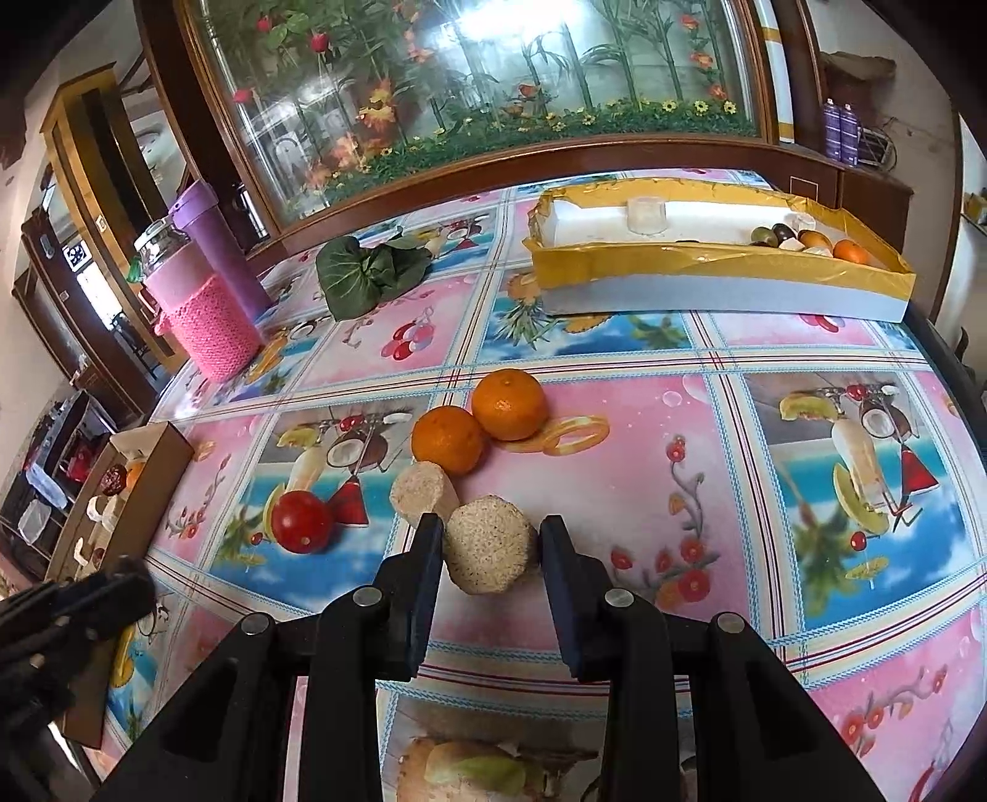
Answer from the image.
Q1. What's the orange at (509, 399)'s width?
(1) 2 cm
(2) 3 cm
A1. 2

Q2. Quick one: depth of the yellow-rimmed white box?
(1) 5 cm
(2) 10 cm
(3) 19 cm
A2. 3

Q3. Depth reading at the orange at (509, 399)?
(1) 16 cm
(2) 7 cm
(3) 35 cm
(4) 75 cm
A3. 1

